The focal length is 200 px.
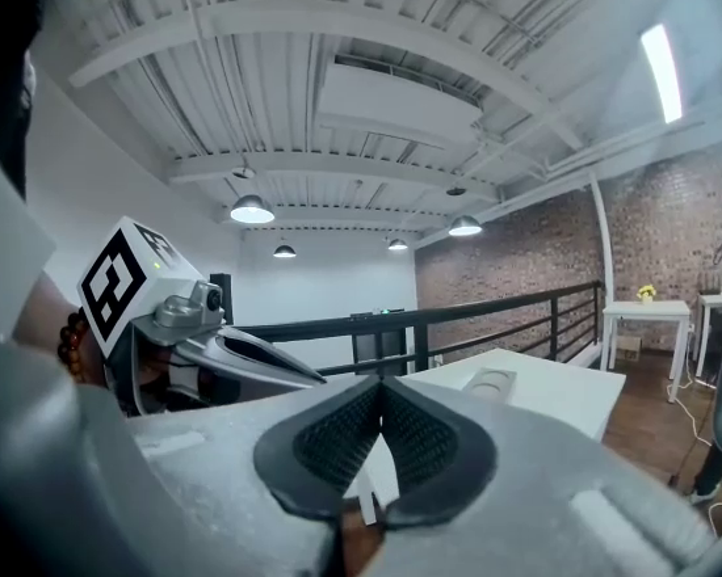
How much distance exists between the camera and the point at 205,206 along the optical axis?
2953mm

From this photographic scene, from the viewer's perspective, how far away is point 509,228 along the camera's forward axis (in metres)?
2.956

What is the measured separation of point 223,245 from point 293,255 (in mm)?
1550

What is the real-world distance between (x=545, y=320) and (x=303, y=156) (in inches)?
122.94

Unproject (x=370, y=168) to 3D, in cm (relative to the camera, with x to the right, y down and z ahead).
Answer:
(10.5, -161.8, 242.5)

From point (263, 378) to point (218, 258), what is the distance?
180.98 inches

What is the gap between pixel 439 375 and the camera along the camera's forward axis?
0.670 meters

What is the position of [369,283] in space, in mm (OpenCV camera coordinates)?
(245, -130, 5761)

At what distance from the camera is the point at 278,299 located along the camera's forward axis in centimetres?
520.5

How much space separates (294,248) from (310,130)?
3710 millimetres

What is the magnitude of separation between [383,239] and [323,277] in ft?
6.928

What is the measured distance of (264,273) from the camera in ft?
16.822

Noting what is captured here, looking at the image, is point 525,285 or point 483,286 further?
point 483,286

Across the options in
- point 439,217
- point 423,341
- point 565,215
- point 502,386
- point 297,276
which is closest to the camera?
point 502,386

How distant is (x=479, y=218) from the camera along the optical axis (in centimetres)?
357.5

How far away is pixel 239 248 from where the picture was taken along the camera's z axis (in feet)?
15.769

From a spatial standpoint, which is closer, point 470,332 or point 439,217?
point 470,332

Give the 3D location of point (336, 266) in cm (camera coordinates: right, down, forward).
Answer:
(-68.2, -60.0, 555.1)

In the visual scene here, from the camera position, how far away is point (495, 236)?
3.306 metres

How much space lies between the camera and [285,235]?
206.54 inches

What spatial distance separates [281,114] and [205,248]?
8.935 feet

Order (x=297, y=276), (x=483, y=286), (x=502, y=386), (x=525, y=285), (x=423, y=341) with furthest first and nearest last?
(x=297, y=276)
(x=483, y=286)
(x=525, y=285)
(x=423, y=341)
(x=502, y=386)
